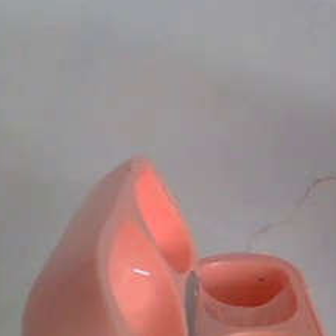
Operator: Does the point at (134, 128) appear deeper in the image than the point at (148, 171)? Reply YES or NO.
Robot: YES
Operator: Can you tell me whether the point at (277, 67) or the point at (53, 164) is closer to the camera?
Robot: point at (53, 164)
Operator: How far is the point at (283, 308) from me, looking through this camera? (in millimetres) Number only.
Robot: 89
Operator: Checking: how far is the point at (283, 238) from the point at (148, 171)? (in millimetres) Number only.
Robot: 181
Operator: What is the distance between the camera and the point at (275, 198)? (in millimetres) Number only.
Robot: 283
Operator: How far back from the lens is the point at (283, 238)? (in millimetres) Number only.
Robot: 272
